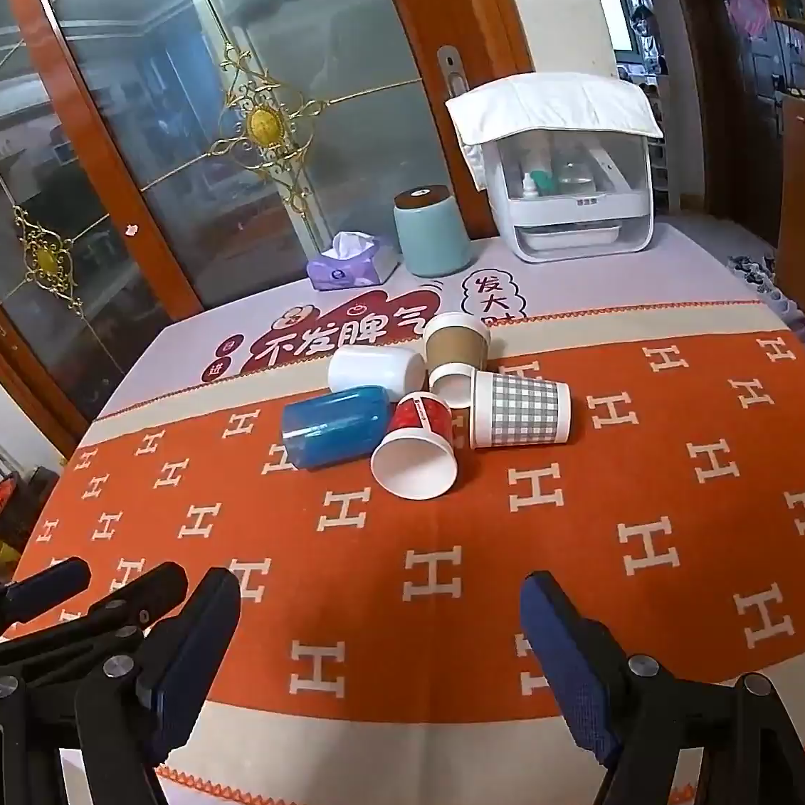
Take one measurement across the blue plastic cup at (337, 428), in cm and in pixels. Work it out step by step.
True size ≈ 6.9 cm
Opposite edges: (329, 394), (345, 461)
Size in pixels = sqrt((345 - 329)^2 + (461 - 394)^2) = 69 px
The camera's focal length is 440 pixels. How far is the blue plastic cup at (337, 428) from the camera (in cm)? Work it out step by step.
Distance from the camera = focal length * true size / size in pixels = 440 * 6.9 / 69 = 44.0 cm
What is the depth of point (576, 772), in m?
0.213
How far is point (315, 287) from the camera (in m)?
0.772
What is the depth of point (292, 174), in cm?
72.4
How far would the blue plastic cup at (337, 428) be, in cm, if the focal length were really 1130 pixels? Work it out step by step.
Distance from the camera = focal length * true size / size in pixels = 1130 * 6.9 / 69 = 113.0 cm
